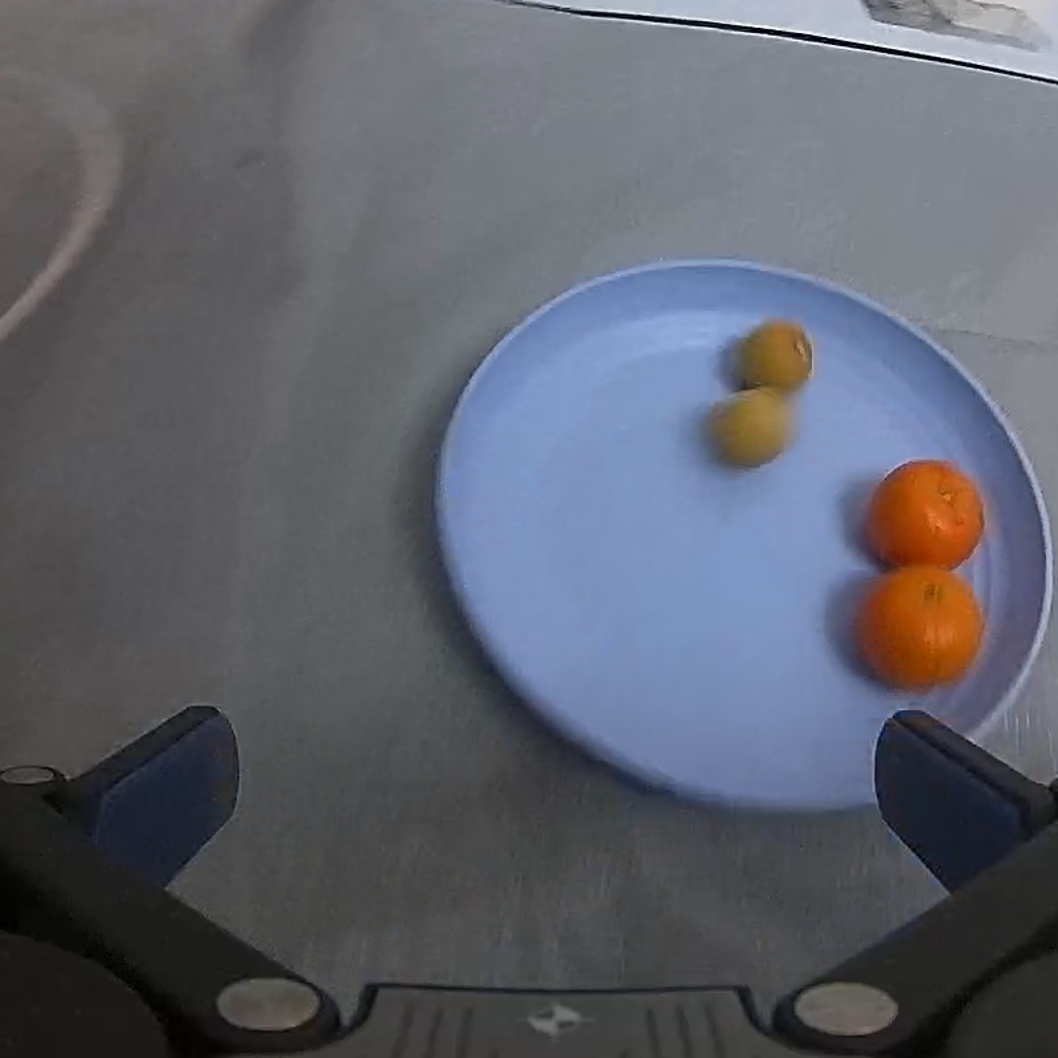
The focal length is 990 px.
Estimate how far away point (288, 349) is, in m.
0.336
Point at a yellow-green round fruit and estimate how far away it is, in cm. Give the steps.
Pixel: (749, 429)
Opposite edges: (714, 446), (789, 408)
Size in the image = sqrt((789 - 714)^2 + (446 - 408)^2) = 84 px
Physical size: about 2.8 cm
Distance = focal length * physical size / size in the image = 990 * 2.8 / 84 = 33.0 cm
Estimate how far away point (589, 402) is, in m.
0.325
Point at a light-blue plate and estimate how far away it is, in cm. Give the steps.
Pixel: (660, 597)
Opposite edges: (470, 378), (1016, 689)
Size in the image = sqrt((1016 - 470)^2 + (689 - 378)^2) = 628 px
Physical size: about 19.3 cm
Distance = focal length * physical size / size in the image = 990 * 19.3 / 628 = 30.4 cm
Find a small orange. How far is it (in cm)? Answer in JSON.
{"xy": [918, 620], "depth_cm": 26.8}
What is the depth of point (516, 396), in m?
0.316
